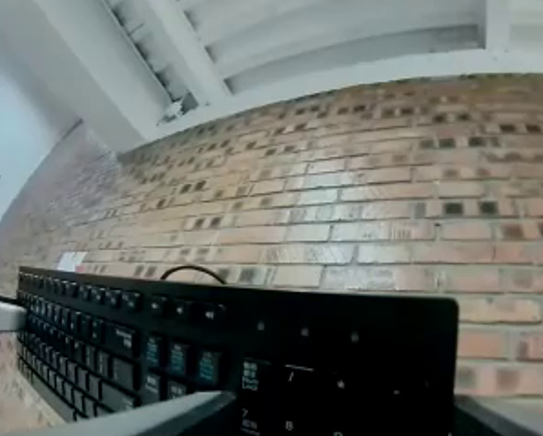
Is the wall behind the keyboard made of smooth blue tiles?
No, it's brick.
Tell me the distance from the camera to point (137,115).
Roughly 1.74 m
Find the depth of the keyboard located at (338,429).
Roughly 0.08 m
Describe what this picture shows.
A black keyboard with a number pad is held up close to the camera between dark gripper fingers, with a reddish-tan brick wall and white ceiling beams behind it.
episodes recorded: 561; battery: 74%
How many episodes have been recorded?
561 episodes
Depth-wise, which is further back, point (99,247) or point (137,128)?
Point (137,128)
